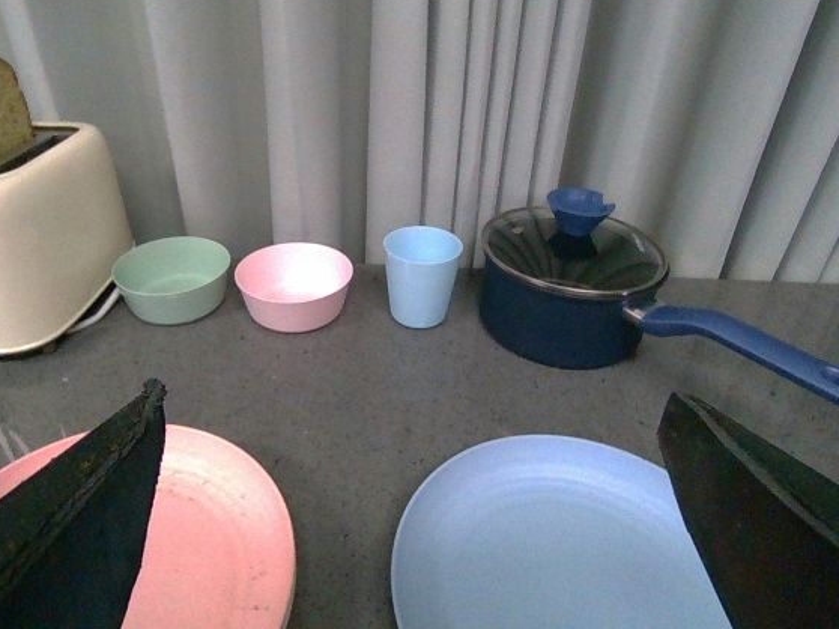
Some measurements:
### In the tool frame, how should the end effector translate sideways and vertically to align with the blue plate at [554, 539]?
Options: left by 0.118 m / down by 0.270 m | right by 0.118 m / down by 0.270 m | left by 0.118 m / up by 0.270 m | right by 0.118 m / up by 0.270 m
right by 0.118 m / down by 0.270 m

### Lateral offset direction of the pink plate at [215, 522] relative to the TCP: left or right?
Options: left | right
left

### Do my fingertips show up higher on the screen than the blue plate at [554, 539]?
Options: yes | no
yes

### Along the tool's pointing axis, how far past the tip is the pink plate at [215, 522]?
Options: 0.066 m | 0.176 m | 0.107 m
0.176 m

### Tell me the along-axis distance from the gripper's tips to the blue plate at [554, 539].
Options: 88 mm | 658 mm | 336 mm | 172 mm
172 mm

